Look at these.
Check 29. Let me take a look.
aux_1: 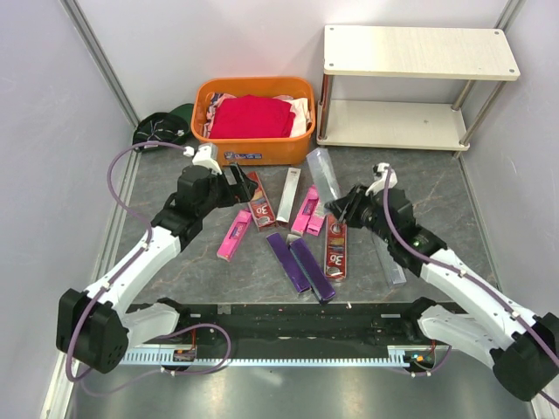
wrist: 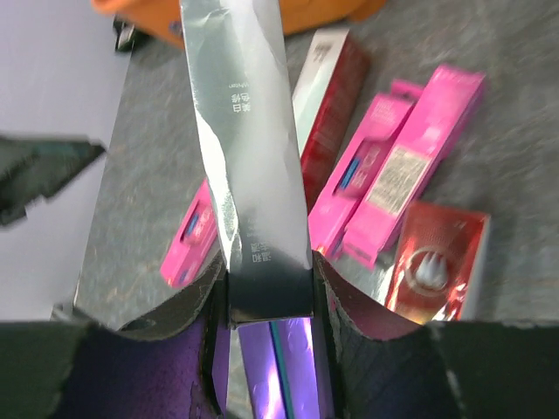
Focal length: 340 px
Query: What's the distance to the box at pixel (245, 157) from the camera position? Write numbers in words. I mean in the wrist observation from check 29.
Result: five inches
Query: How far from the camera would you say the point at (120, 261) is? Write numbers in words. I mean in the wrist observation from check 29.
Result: twenty-four inches
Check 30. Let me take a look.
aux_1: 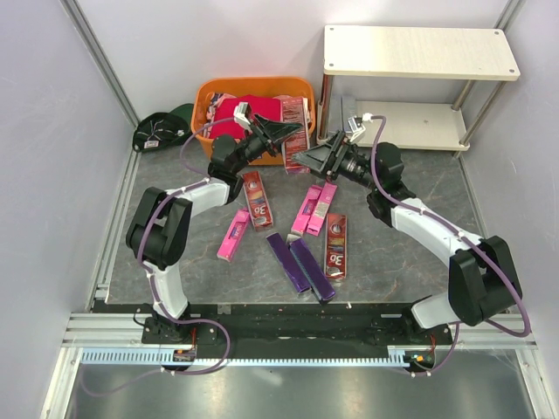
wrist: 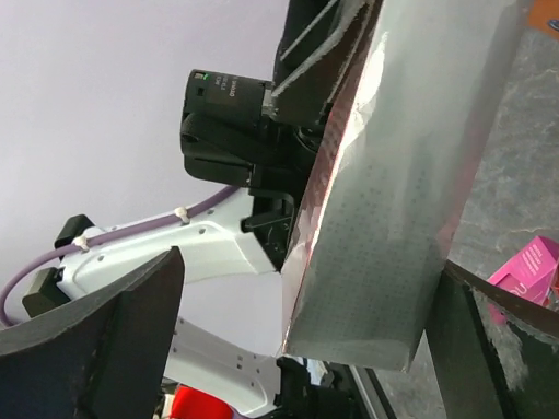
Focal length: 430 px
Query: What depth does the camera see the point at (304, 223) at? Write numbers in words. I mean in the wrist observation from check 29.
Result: five inches
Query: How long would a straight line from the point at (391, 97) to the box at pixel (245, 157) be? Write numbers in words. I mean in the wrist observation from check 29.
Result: nine inches
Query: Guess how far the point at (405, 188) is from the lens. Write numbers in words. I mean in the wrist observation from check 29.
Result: eleven inches
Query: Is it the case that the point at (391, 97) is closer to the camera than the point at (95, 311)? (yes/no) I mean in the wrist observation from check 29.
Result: yes
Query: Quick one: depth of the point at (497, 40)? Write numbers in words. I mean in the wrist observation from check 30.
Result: four inches
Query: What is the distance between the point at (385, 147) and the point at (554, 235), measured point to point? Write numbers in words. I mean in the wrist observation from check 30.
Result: fifteen inches
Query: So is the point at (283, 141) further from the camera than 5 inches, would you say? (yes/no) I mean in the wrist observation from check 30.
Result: yes
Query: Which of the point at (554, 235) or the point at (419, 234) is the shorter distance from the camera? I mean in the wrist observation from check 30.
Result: the point at (419, 234)
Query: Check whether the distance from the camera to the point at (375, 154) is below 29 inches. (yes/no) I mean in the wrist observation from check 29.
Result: yes
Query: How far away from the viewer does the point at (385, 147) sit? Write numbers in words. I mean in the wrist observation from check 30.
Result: four inches
